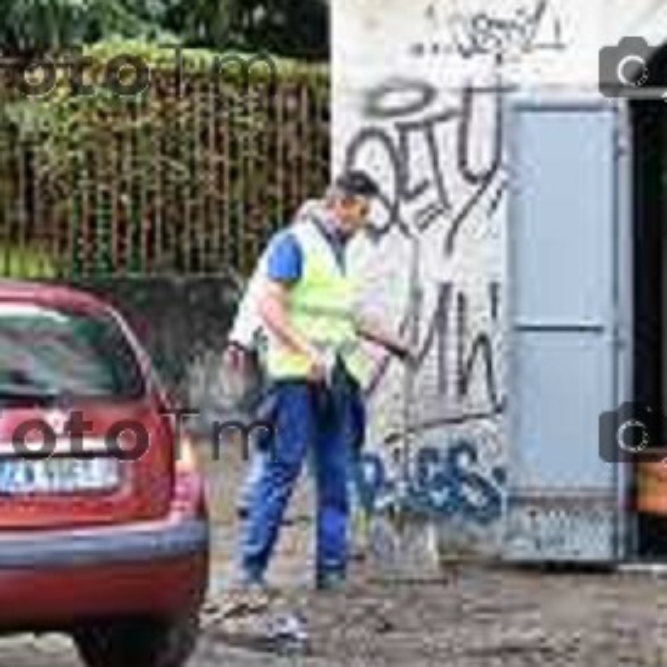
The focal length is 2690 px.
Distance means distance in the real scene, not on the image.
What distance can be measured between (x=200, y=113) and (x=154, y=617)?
26.7 ft

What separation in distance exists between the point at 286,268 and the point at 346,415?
0.74m

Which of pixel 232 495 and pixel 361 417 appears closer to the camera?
pixel 361 417

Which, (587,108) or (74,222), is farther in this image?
(74,222)

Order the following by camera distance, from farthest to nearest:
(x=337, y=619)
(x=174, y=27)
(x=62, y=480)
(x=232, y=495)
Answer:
1. (x=174, y=27)
2. (x=232, y=495)
3. (x=337, y=619)
4. (x=62, y=480)

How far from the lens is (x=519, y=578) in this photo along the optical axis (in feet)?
39.6

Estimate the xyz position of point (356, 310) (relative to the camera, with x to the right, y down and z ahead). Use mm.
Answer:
(108, -108, 12565)

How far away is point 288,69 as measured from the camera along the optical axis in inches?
677

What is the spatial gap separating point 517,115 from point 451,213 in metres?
0.77

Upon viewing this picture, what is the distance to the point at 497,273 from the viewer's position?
1248 centimetres

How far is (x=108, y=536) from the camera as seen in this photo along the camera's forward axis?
9.03 m

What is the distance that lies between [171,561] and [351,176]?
2758 millimetres

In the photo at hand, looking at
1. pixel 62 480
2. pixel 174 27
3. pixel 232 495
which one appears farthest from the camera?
pixel 174 27

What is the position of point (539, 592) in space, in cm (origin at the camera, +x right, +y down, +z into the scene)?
(90, 113, 1171)

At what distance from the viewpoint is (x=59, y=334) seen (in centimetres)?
936

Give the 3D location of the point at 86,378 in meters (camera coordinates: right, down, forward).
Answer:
(-0.84, 0.15, 9.28)

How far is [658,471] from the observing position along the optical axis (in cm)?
1223

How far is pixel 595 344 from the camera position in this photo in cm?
1198

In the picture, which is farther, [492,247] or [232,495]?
[232,495]

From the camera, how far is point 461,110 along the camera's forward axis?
1254cm

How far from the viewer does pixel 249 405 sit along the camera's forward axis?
12.9 metres

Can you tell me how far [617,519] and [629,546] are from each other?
18 cm

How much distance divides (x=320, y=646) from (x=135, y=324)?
6.68m
